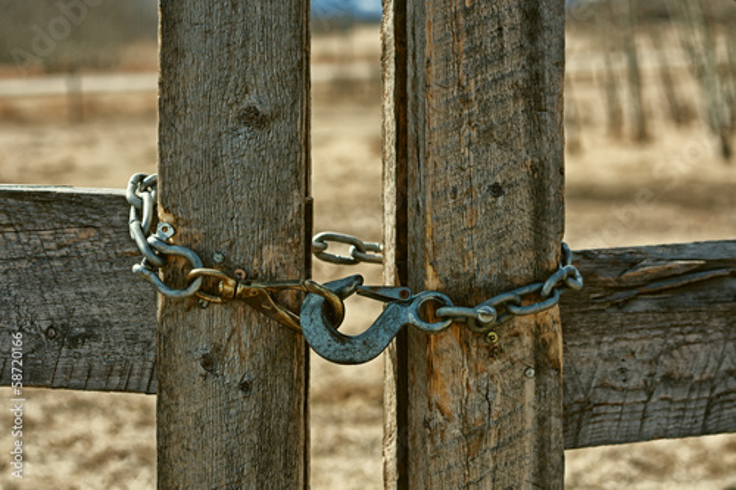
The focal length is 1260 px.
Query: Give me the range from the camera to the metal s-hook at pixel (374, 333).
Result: Approx. 84.8 centimeters.
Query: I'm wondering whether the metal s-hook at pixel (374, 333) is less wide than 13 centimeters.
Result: Yep.
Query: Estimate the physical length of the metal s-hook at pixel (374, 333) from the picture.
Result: Approx. 10.2 centimeters.
